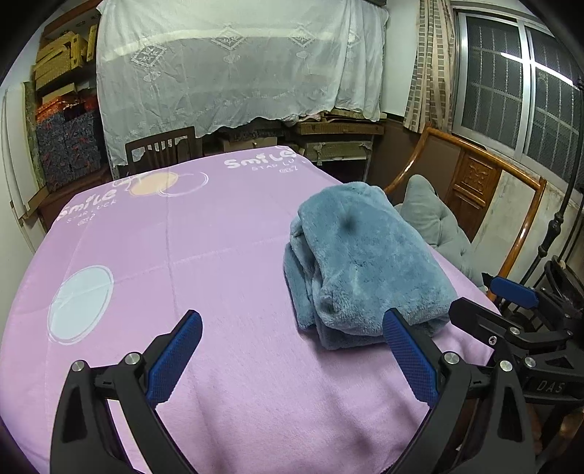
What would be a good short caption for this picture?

Gripper reaching toward a blue-grey fleecy bundle

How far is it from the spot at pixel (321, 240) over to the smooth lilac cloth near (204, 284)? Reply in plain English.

Going straight from the spot at pixel (321, 240) to the smooth lilac cloth near (204, 284) covers 166 mm.

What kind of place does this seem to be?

It looks like a furnished indoor room with wooden chairs, a window and a white cloth hanging at the back.

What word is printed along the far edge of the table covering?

smile

